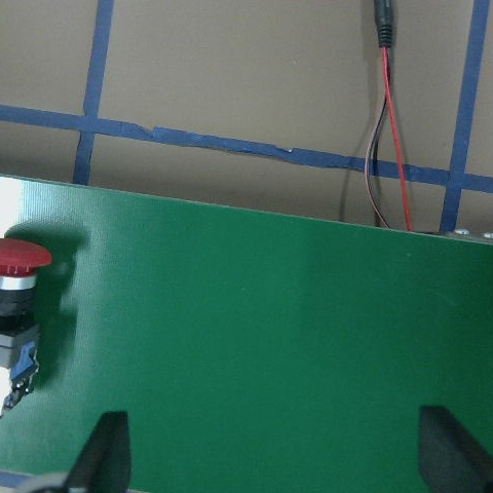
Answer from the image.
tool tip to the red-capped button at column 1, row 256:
14 centimetres.
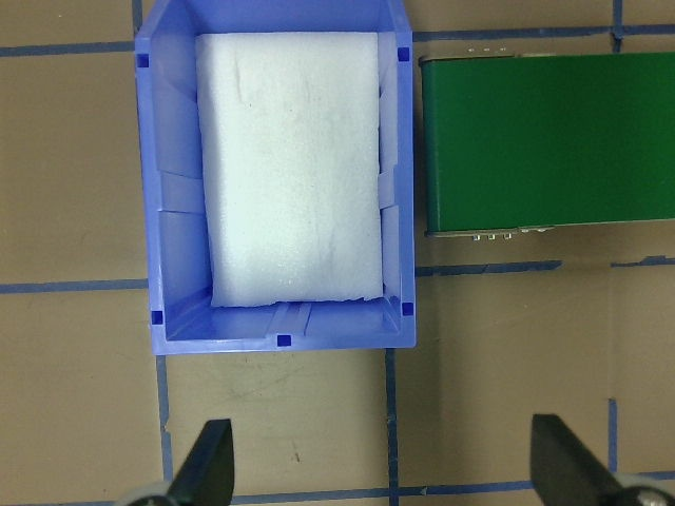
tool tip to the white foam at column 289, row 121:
36 centimetres.
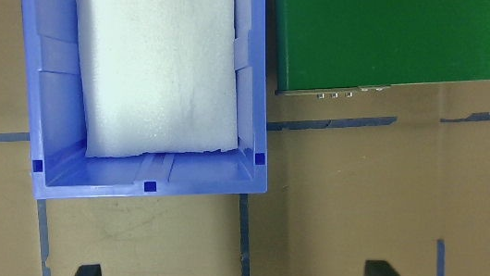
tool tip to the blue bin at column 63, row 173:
28 centimetres.
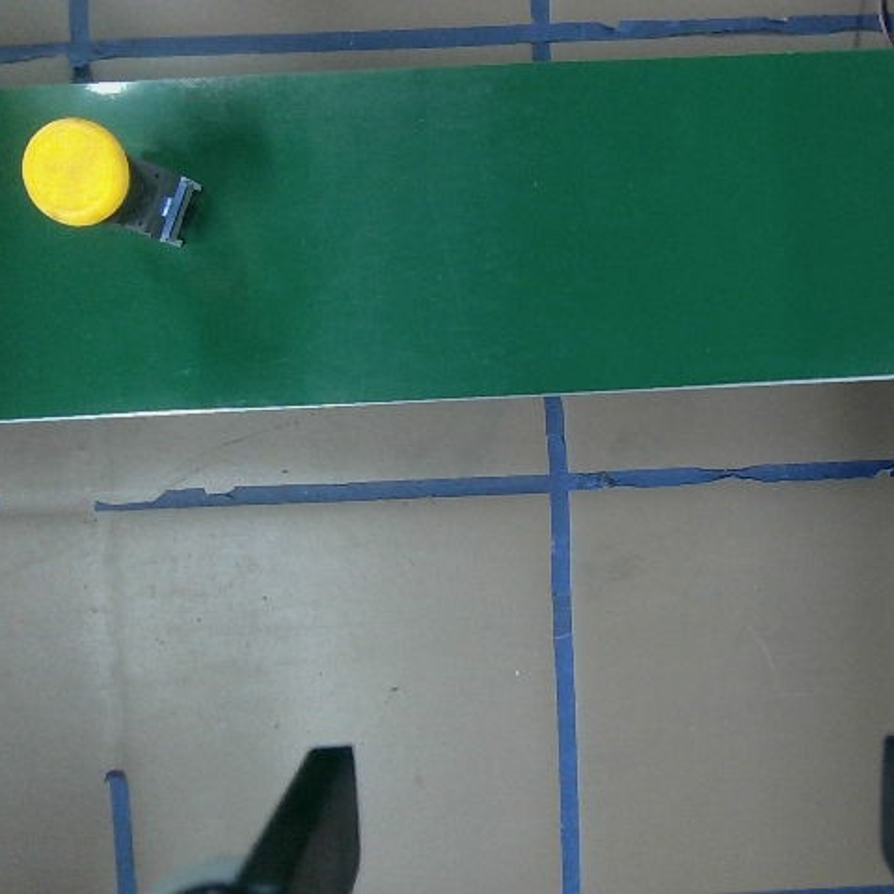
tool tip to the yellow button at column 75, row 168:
31 centimetres.
